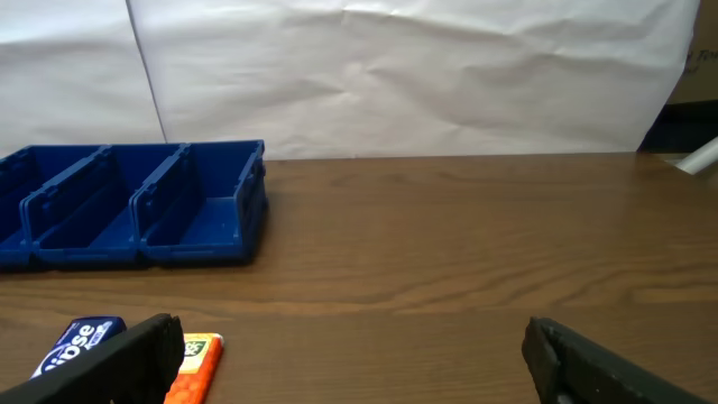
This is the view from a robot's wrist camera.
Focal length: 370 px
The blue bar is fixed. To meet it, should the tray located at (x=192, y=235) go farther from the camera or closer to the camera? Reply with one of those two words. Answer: Closer
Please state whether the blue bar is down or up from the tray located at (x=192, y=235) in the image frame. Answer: Down
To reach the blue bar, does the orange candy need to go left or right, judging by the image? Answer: Left
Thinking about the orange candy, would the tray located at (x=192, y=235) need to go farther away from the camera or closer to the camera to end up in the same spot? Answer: Closer
